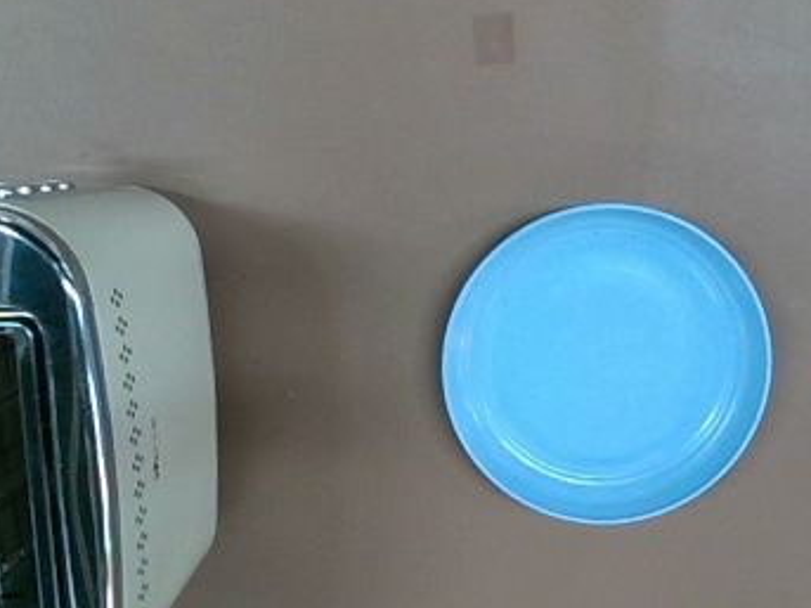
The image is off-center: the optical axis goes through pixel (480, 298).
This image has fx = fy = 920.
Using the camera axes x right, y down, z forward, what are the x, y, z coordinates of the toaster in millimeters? (-184, 3, 381)
